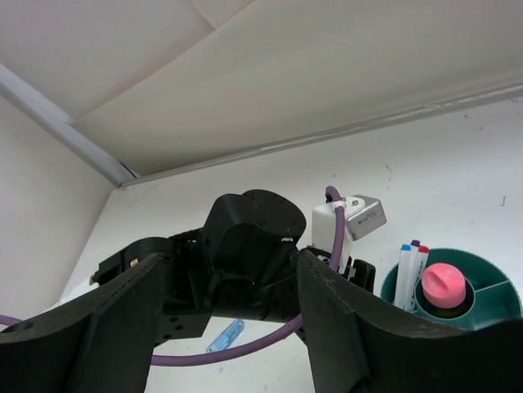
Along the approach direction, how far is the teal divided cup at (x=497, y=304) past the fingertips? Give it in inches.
4.3 inches.
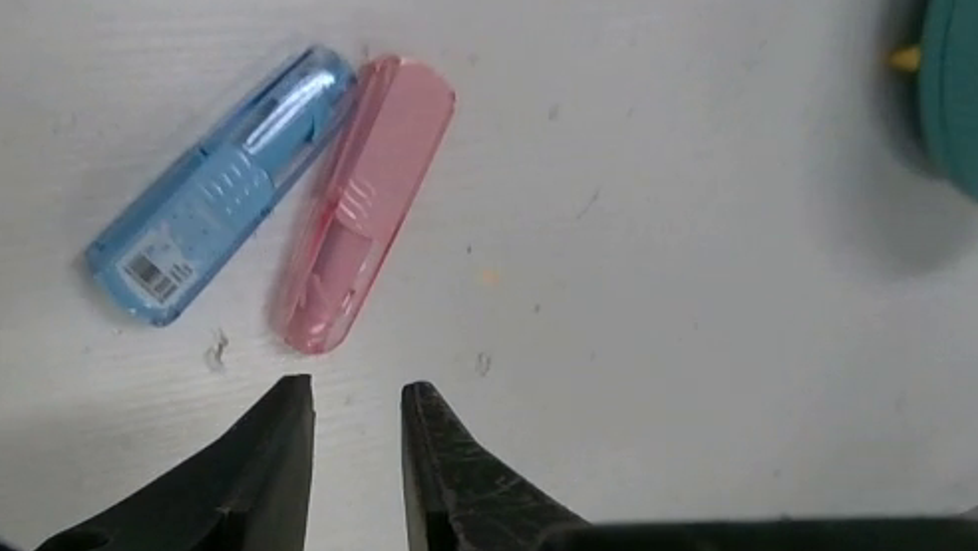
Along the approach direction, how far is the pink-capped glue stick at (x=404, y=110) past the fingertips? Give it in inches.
3.7 inches.
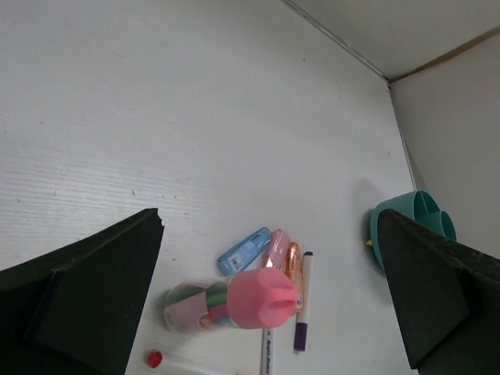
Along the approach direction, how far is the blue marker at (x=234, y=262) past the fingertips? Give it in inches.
3.3 inches.
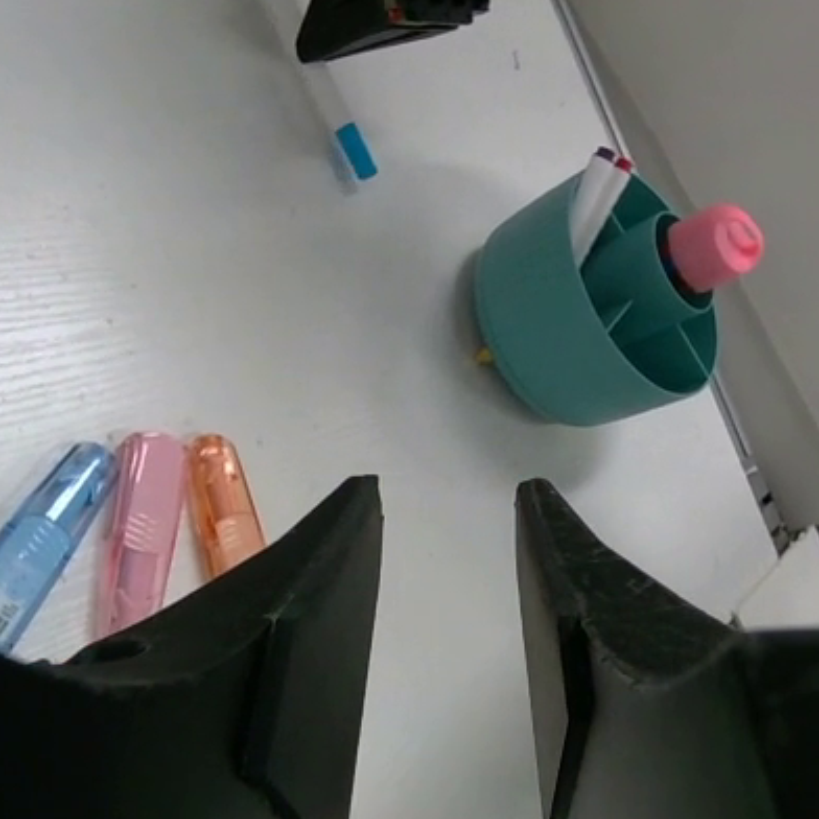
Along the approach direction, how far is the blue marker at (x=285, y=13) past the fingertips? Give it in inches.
15.2 inches.
